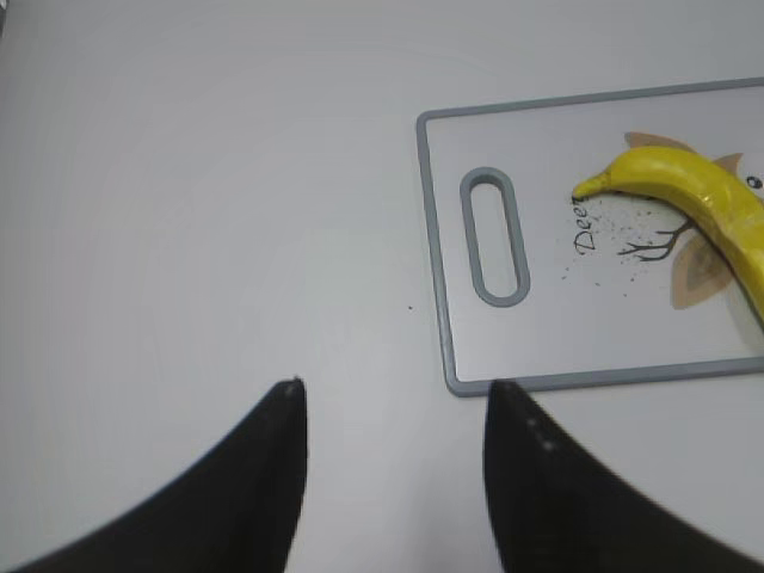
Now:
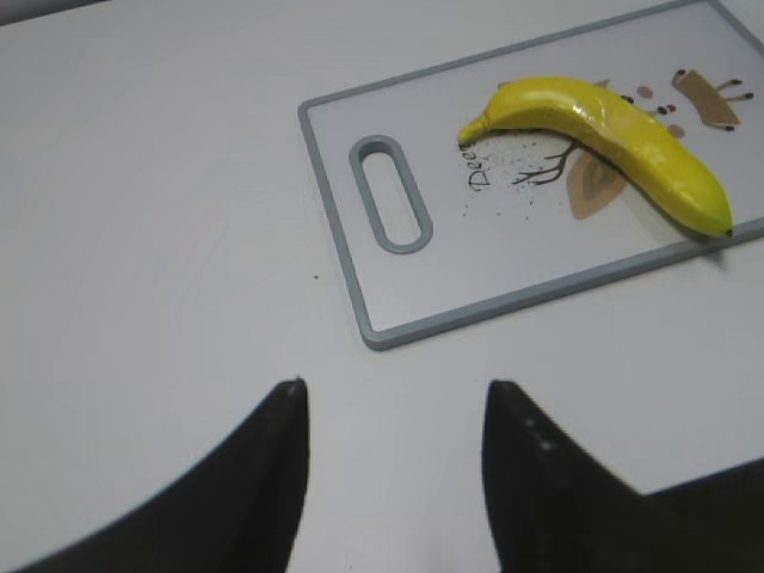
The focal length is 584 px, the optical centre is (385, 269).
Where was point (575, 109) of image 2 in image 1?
[702, 197]
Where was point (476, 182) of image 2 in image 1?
[582, 243]
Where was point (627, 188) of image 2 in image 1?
[731, 283]
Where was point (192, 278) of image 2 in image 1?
[296, 284]
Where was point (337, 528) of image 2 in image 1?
[400, 552]
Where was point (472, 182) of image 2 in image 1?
[577, 242]
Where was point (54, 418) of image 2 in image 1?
[167, 395]
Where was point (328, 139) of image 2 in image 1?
[442, 160]
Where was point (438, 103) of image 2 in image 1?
[560, 142]
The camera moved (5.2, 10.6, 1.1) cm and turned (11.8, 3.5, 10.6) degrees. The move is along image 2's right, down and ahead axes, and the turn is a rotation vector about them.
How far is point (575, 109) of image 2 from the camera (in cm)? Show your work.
In image 1: (702, 197)
Lens distortion: small
Without the rotation = (702, 197) rotated by (-11.8, -3.5, -10.6) degrees = (647, 266)
Parallax in y = 266 − 109 = 157 px
Pixels from centre = 266 − 269 = -3 px
Depth = (focal length × move down − pixels from centre × move ahead) ÷ parallax = (584 × 10.6 − (-3) × 1.1) ÷ 157 = (6190.4 − (-3.3)) ÷ 157 = 6193.7 ÷ 157 = 39.5 cm
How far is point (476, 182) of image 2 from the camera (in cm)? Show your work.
In image 1: (582, 243)
Lens distortion: small
Without the rotation = (582, 243) rotated by (-11.8, -3.5, -10.6) degrees = (547, 330)
Parallax in y = 330 − 182 = 148 px
Pixels from centre = 330 − 269 = 61 px
Depth = (focal length × move down − pixels from centre × move ahead) ÷ parallax = (584 × 10.6 − 61 × 1.1) ÷ 148 = (6190.4 − 67.1) ÷ 148 = 6123.3 ÷ 148 = 41.4 cm
